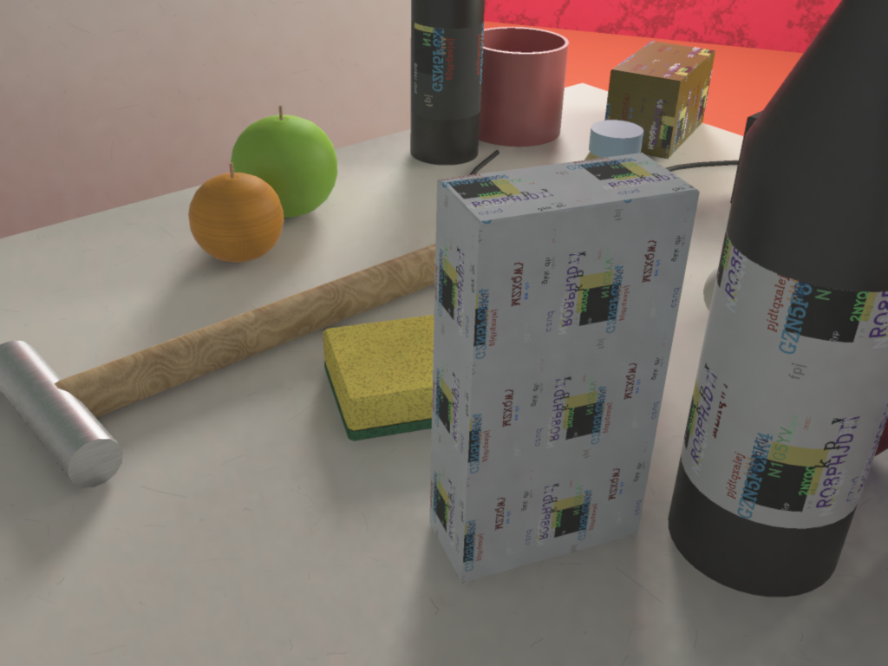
**Question:** If I'm looking through this camera, how far away is pixel <403, 114>? (Unit: inches)
**Answer:** 45.1

**Question:** Quick one: depth of the hammer at pixel <181, 362>? (Unit: inches)
**Answer:** 20.1

**Question:** How much larger is the depth of the mug at pixel <522, 86> than that of pixel <728, 414>? (Unit: inches)
**Answer:** 17.6

**Question:** Camera-wise, pixel <164, 568> or the box at pixel <662, 94>, which is closer?
**Answer:** pixel <164, 568>

**Question:** Depth difference? pixel <574, 91> vs. pixel <854, 338>. (Unit: inches)
**Answer:** 25.9

